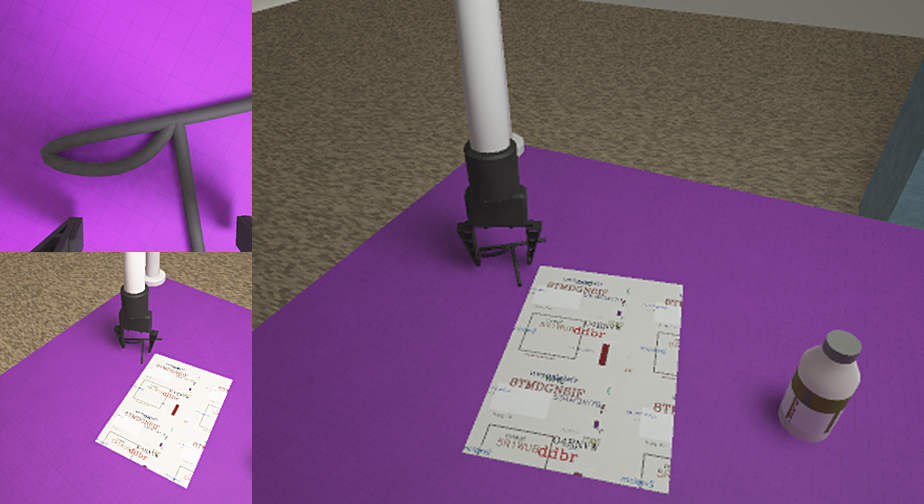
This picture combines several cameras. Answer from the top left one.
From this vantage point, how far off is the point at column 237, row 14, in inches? 4.3 inches from the camera.
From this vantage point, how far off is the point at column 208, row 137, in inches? 4.5 inches from the camera.
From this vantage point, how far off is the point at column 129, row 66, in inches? 4.5 inches from the camera.
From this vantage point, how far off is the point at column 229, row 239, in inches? 4.7 inches from the camera.
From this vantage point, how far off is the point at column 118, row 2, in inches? 4.4 inches from the camera.
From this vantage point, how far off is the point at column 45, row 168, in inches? 4.7 inches from the camera.
